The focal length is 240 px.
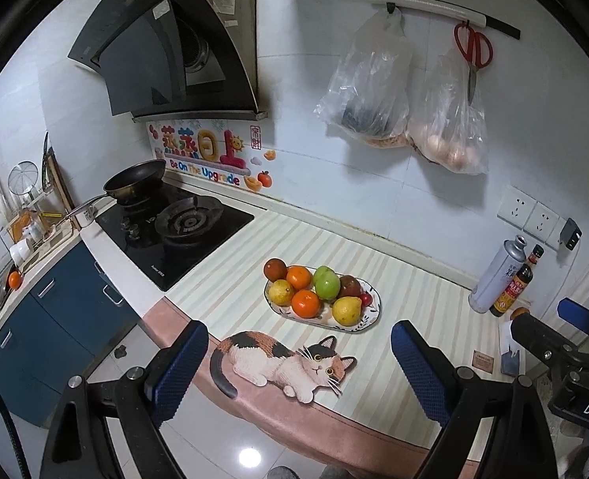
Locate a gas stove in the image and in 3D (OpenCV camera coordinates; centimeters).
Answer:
[170,230], at (-41.3, -3.5, 73.4)

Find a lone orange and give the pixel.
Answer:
(14, 279)

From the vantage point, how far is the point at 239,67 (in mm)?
465

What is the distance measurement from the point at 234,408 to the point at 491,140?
2.646 ft

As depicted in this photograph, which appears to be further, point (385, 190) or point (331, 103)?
point (385, 190)

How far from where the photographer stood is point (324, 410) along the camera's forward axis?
0.368 m

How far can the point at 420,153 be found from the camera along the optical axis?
46.7cm

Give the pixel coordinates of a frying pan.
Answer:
[137,179]

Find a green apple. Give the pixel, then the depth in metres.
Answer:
(327, 281), 0.507 metres

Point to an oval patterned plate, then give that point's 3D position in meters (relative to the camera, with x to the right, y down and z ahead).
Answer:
(372, 311), at (0.180, 0.165, 0.521)

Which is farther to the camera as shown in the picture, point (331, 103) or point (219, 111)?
point (219, 111)

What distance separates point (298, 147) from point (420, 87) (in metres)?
0.380

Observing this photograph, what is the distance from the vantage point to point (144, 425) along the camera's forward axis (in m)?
0.044

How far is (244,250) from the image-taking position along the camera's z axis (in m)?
0.704

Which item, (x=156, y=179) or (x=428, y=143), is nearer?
(x=428, y=143)

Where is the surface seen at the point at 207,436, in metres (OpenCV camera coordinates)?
(-0.429, 0.939, 0.826)

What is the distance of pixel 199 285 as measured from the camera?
0.597m

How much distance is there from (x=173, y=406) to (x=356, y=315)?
454 millimetres

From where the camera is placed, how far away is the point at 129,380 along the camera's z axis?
6.1 centimetres

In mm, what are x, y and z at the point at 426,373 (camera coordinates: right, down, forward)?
(51, 51, 72)

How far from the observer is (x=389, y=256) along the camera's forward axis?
0.690m

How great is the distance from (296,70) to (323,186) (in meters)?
0.347
